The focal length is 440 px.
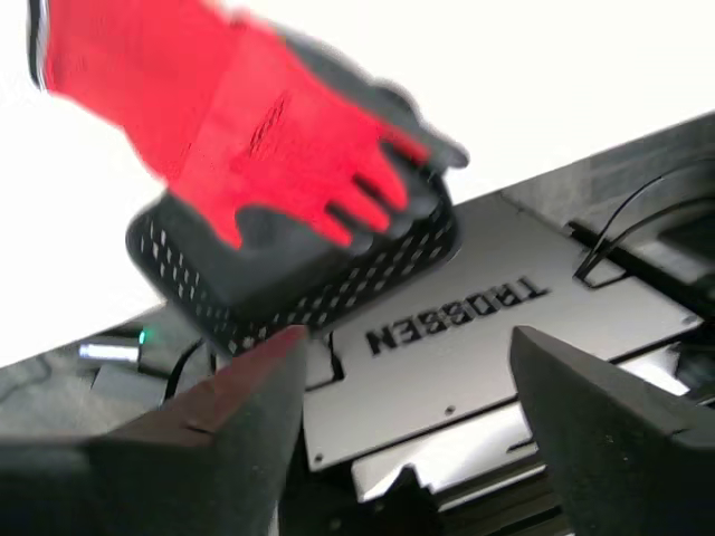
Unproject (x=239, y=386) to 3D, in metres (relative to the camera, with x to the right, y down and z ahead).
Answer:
(-0.021, 0.019, 0.071)

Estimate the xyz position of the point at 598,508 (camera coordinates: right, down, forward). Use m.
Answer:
(0.038, 0.040, 0.072)

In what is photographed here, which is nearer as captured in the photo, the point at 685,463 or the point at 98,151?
the point at 685,463

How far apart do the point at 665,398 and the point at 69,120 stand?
0.312 m

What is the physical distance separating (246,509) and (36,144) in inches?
11.31

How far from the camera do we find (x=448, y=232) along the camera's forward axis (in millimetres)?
306

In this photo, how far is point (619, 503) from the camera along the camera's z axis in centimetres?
6.6

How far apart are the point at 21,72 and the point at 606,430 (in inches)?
12.59

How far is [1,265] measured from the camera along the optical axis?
29.1cm

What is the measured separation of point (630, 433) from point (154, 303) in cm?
33.0

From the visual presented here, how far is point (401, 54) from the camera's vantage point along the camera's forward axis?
273mm

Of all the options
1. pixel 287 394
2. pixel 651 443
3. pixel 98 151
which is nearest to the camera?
pixel 651 443

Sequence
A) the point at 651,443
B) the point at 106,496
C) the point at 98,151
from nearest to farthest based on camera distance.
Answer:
1. the point at 106,496
2. the point at 651,443
3. the point at 98,151

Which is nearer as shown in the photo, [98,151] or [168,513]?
[168,513]

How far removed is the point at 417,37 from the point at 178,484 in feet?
0.928

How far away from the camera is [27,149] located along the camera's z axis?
0.853ft

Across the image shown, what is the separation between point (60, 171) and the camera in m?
0.269

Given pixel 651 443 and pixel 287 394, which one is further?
pixel 287 394

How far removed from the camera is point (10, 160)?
0.858 feet

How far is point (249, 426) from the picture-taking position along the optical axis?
2.65 inches

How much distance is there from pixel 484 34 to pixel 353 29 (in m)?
0.084

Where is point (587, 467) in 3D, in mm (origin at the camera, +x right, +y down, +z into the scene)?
(37, 34, 74)

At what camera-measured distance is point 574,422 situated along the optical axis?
0.077 meters
